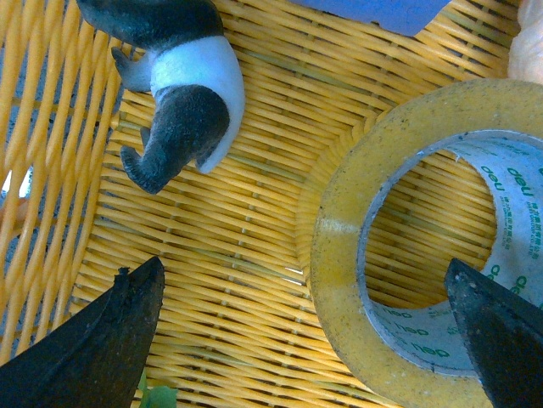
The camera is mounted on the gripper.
**Question:** Quick one: depth of the tape at (x=335, y=256) in cm? Round it.
**Answer:** Looking through the camera, the tape at (x=335, y=256) is about 10 cm away.

**Question:** The surface at (x=438, y=293) or the surface at (x=402, y=24): which one is farther away from the camera?
**Answer:** Seen from the camera, of the surface at (x=438, y=293) and the surface at (x=402, y=24) the further one is the surface at (x=438, y=293).

**Question:** Tell me which of the surface at (x=313, y=277) and the surface at (x=251, y=367) is more distant from the lens.
**Answer:** Given the surface at (x=313, y=277) and the surface at (x=251, y=367), the farther one from the lens is the surface at (x=251, y=367).

**Question:** What's the distance to the surface at (x=264, y=224) from the camera position in cm? Round it.
**Answer:** Seen from the camera, the surface at (x=264, y=224) lies at a depth of 15 cm.

**Question:** Calculate the distance from the tape at (x=335, y=256) to the surface at (x=269, y=266). (Unit: cm) Round it.
**Answer:** In the real scene, the tape at (x=335, y=256) and the surface at (x=269, y=266) are separated by 6 cm, point to point.

**Question:** the surface at (x=269, y=266) vs the surface at (x=153, y=164), which is further away
**Answer:** For the surface at (x=269, y=266) versus the surface at (x=153, y=164), the deeper object is the surface at (x=269, y=266).

